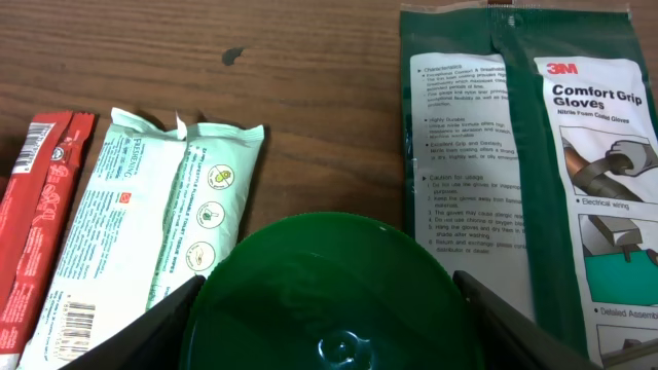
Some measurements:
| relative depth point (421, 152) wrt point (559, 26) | -2.7 centimeters |
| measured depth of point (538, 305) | 14.1 centimeters |
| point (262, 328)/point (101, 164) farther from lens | point (101, 164) |
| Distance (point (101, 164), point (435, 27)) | 20.5 centimeters |
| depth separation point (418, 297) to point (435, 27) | 13.2 centimeters |
